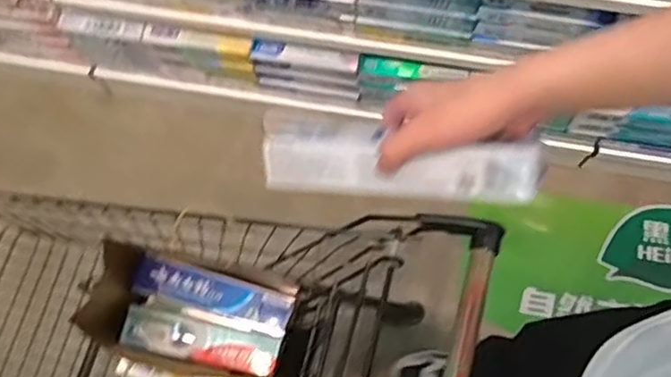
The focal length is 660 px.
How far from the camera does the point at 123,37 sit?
4.804 feet

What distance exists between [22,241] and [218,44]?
57.4 cm

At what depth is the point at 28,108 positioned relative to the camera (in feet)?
5.73

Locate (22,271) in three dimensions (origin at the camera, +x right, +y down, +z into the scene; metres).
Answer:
(-0.524, 0.139, 1.120)

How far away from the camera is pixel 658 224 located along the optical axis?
154.6cm

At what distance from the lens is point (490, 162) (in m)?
0.49

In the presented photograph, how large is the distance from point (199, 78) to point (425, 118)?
113.8 cm

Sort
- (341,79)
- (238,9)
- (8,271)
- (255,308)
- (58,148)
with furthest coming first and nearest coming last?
(58,148)
(341,79)
(238,9)
(8,271)
(255,308)

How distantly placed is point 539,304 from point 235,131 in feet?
2.90

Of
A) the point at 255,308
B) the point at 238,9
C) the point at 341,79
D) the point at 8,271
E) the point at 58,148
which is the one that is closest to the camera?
the point at 255,308

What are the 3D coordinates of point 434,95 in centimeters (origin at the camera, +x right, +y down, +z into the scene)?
(7.5, -7.1, 49.4)

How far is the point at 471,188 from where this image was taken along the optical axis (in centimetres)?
49.7

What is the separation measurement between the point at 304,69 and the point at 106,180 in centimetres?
63.0

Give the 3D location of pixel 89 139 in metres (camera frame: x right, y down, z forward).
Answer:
(-0.637, -0.126, 1.733)

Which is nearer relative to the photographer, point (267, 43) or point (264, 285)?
point (264, 285)

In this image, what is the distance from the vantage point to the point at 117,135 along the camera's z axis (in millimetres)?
1732

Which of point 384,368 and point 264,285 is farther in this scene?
point 384,368

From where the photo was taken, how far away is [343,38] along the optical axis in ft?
4.39

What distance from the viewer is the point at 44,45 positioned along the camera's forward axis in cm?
155.9

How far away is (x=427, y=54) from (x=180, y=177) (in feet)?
2.50

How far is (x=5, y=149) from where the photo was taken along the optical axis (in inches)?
67.64

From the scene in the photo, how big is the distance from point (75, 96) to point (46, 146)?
150 millimetres

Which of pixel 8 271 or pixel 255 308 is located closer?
pixel 255 308
